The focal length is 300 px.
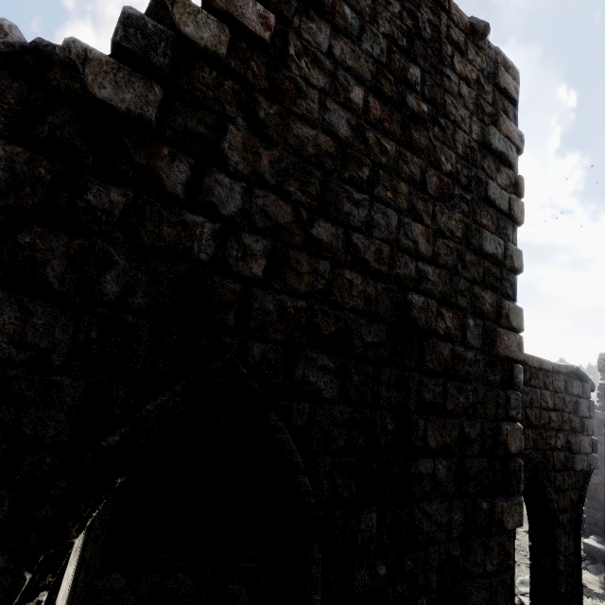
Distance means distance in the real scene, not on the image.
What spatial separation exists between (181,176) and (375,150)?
2104mm

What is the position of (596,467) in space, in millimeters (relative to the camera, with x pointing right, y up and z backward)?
(7267, -4071, -7465)

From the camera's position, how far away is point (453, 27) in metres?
4.34

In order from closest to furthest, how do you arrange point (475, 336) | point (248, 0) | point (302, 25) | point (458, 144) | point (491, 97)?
1. point (248, 0)
2. point (302, 25)
3. point (475, 336)
4. point (458, 144)
5. point (491, 97)

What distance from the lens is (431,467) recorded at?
3.14 meters

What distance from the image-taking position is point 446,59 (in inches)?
164

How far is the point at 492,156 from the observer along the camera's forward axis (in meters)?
4.47

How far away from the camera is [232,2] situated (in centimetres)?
253

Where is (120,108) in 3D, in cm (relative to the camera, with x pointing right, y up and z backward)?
(-121, 129, -202)

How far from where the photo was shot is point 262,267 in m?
2.46

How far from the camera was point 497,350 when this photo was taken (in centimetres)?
386

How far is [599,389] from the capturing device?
63.5 feet

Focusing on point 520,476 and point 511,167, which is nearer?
point 520,476

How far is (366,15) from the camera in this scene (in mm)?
3436

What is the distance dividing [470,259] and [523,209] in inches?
64.6

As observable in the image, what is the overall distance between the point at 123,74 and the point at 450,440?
4.37m

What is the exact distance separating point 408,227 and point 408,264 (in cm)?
43

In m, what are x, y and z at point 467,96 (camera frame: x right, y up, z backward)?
(2.35, 2.93, -4.32)

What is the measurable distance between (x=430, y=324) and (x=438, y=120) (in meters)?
2.69

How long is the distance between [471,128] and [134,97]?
430cm

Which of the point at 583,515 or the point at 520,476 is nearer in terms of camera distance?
the point at 520,476

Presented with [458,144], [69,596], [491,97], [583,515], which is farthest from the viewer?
[583,515]

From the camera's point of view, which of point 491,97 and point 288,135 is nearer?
point 288,135
